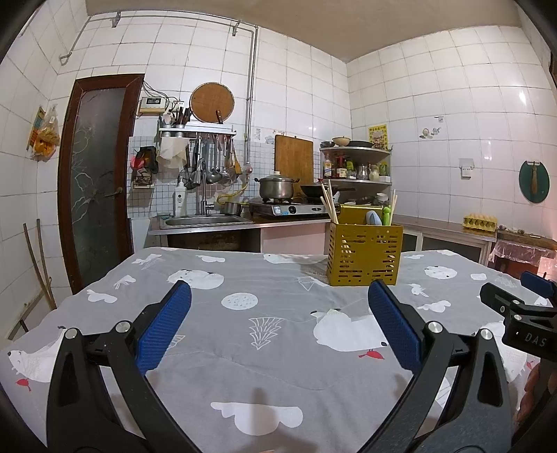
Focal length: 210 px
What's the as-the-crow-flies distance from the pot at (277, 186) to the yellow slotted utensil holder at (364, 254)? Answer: roughly 111 centimeters
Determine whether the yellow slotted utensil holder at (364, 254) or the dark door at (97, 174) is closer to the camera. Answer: the yellow slotted utensil holder
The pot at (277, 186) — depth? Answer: roughly 147 centimeters
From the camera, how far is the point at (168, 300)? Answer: roughly 8 centimeters
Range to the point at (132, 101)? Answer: roughly 115 centimeters
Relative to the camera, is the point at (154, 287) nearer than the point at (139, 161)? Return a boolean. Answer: true
